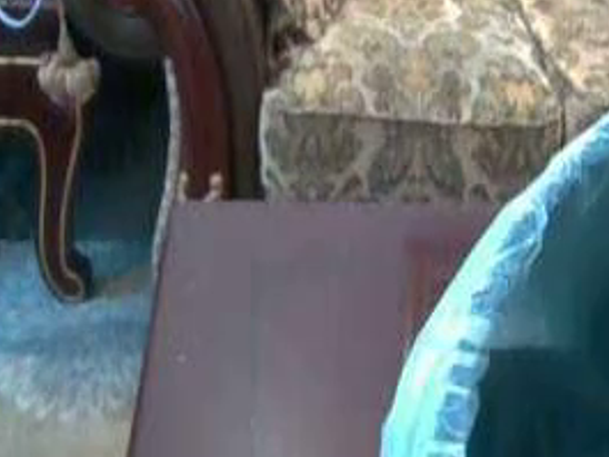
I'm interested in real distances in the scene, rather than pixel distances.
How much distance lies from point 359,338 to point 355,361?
2.7 centimetres

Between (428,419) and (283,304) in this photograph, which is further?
(283,304)

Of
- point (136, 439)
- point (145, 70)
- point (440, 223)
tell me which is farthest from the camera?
point (145, 70)

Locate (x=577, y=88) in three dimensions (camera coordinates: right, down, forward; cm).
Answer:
(48.6, -18.7, 129.2)

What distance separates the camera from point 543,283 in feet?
0.769

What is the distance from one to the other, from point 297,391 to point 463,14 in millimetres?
943

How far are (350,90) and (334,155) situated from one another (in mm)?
86

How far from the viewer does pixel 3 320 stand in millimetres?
1556

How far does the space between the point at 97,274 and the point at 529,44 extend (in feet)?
3.181

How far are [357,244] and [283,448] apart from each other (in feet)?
0.858

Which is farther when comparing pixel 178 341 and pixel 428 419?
pixel 178 341

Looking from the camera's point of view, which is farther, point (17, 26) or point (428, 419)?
point (17, 26)

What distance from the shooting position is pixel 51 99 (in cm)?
131.6

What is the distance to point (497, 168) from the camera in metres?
1.290

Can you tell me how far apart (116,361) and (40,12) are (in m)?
0.504

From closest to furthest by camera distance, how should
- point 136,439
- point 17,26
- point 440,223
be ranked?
point 136,439 < point 440,223 < point 17,26

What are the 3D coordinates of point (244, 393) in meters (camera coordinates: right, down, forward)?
(-0.053, 0.114, 0.686)

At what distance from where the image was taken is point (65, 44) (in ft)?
4.251

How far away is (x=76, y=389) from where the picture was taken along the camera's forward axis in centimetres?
144.3

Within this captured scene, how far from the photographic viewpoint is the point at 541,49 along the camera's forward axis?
4.666 feet

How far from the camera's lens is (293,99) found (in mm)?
1281

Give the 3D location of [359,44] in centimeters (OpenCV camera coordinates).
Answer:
(10.2, -24.6, 134.3)

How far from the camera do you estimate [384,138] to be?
127.4cm
